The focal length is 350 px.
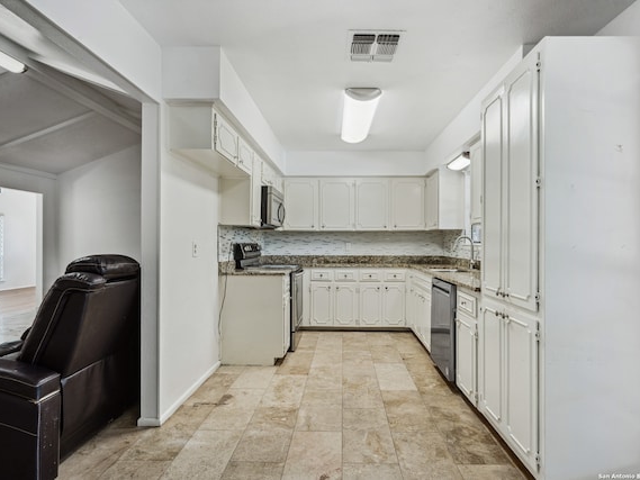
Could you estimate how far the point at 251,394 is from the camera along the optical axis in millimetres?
2878

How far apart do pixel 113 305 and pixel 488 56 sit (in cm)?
299

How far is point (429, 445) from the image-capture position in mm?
2087

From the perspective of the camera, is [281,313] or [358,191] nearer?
[281,313]

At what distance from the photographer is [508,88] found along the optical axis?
1993 mm

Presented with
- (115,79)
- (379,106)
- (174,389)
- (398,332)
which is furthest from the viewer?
(398,332)

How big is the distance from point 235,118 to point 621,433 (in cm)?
305

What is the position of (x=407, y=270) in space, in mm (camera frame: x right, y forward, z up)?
(1225, 4782, -422)

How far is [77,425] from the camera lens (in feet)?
6.65

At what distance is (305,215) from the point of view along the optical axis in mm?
5218

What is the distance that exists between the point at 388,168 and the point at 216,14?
3.43 m

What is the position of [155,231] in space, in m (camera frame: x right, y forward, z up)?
(-1.11, 2.40, 0.06)

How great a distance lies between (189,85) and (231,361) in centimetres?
256

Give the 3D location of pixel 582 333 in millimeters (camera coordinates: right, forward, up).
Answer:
(1252, 1605, -446)

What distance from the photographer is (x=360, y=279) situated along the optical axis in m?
4.89

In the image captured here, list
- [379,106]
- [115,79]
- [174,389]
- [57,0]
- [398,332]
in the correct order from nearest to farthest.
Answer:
[57,0] → [115,79] → [174,389] → [379,106] → [398,332]

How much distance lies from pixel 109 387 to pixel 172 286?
0.73 m

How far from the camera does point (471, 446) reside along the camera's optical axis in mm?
2066

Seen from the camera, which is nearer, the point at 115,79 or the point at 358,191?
the point at 115,79

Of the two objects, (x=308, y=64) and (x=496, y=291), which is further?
(x=308, y=64)

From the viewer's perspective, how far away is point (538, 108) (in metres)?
1.69

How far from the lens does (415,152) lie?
16.5ft

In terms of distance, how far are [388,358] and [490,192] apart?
2.23 meters
